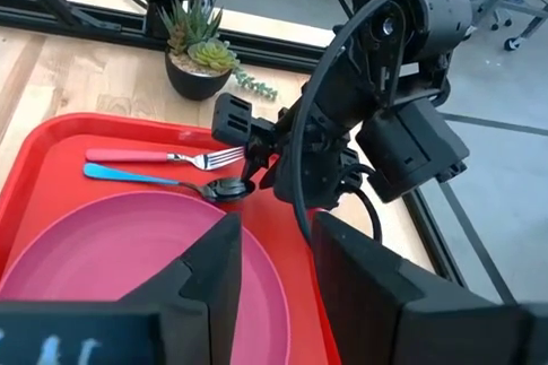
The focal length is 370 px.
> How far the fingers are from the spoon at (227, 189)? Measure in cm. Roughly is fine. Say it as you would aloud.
thirty-two centimetres
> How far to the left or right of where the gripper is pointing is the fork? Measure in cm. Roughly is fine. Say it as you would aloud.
five centimetres left
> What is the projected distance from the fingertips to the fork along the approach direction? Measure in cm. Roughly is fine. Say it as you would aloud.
thirty-five centimetres
